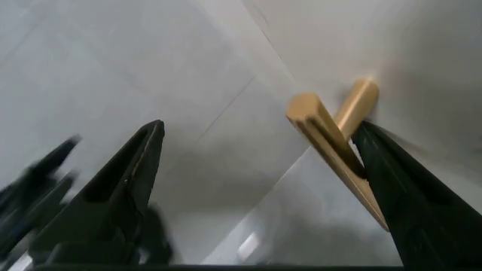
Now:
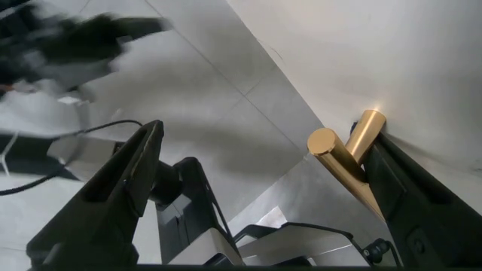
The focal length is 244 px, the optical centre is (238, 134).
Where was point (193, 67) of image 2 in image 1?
[143, 108]
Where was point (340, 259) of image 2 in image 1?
out of view
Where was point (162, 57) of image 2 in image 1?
[107, 101]
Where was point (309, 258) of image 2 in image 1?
out of view
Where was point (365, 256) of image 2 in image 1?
out of view
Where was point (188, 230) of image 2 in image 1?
out of view
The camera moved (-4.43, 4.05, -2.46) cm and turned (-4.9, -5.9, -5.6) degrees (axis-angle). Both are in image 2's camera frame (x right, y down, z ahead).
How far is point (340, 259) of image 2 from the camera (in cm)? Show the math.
Same point in image 1: out of view, so can't triangulate
Depth by eye ≈ 48.6 cm
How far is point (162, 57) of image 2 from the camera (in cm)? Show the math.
Same point in image 1: (107, 101)
Lens distortion: small
Without the rotation = (107, 101) rotated by (4.9, 5.9, 5.6) degrees = (140, 70)
Shift in x = 140 - 162 = -22 px
Pixels from centre = 140 - 238 = -98 px
Depth = (focal length · move right - pixels from centre · move ahead) / shift = (244 · (-4.43) - (-98) · (-2.46)) / (-22) = (-1080.92 - 241.08) / (-22) = -1322 / (-22) = 60.1 cm
